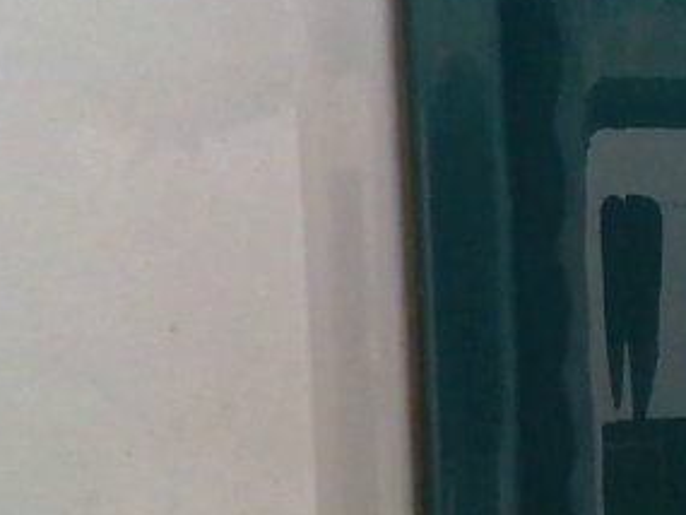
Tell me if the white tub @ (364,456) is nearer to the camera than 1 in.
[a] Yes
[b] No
b
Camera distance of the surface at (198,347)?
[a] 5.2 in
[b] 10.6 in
a
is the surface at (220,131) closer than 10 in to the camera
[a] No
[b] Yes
b
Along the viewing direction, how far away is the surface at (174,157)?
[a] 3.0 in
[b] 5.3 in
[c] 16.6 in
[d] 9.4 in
b
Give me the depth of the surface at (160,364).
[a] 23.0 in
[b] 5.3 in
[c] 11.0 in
b
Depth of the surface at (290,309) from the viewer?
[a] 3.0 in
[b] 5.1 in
b
